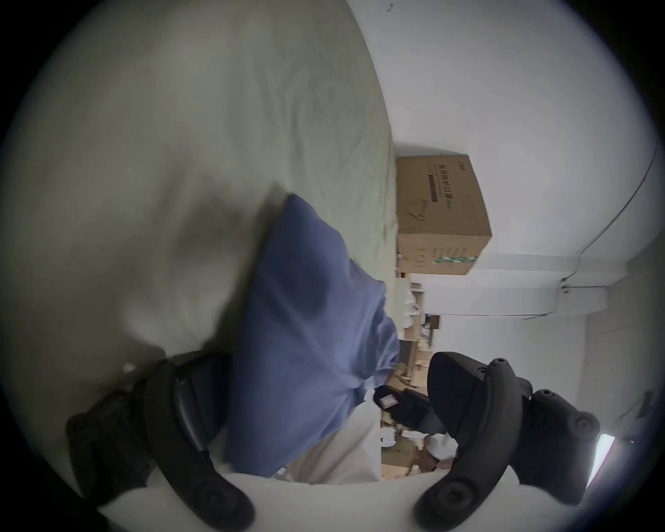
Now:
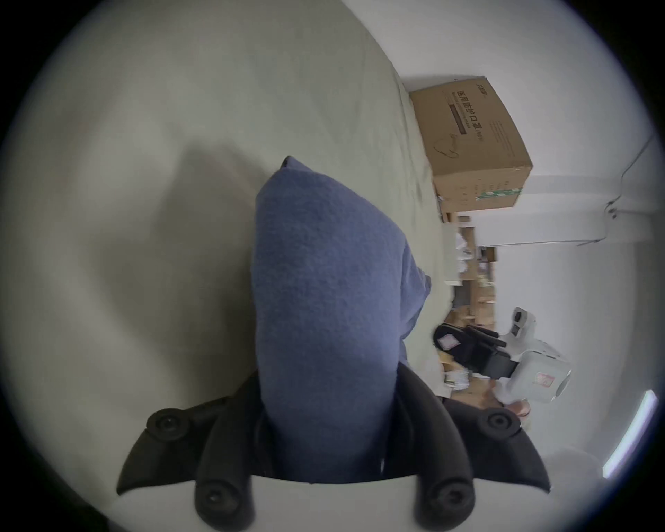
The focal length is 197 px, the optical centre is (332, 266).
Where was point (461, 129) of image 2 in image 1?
[433, 197]
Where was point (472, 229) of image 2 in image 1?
[421, 293]
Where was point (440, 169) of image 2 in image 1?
[405, 228]
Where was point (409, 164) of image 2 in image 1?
[383, 206]
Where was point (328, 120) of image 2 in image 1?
[341, 126]
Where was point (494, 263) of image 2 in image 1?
[436, 330]
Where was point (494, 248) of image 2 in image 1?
[438, 317]
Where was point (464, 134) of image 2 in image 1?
[435, 201]
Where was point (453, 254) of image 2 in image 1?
[402, 307]
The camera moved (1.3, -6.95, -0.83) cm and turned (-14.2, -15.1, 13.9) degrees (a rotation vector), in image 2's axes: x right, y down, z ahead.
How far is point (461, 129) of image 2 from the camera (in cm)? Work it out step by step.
Match in image 1: (433, 197)
Lens distortion: too large to triangulate
Depth by eye: about 63.9 cm
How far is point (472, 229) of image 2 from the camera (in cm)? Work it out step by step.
Match in image 1: (421, 293)
Lens distortion: too large to triangulate
Depth by eye: about 157.3 cm
